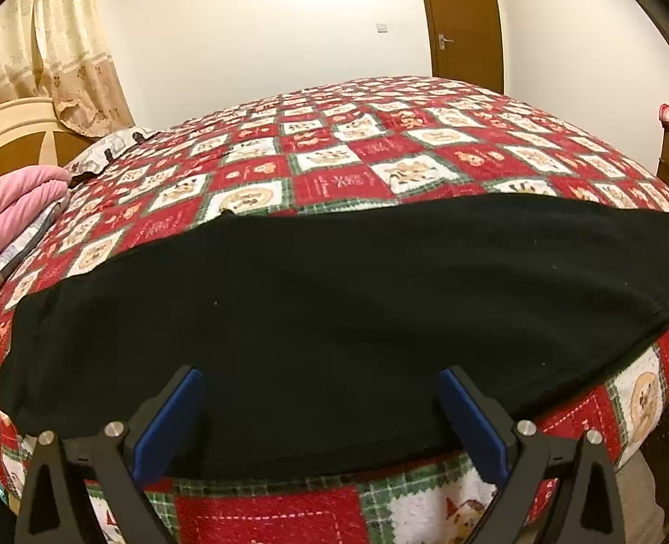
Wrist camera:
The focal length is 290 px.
### Let me know the depth of the spot at x=438, y=218. I need it in centimeters. Leave out the unit.
18.4

### Give an estimate of the distance between the spot at x=245, y=508 and the spot at x=261, y=476. I need it in centimeters. Leave out the unit.
2.3

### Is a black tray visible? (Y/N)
N

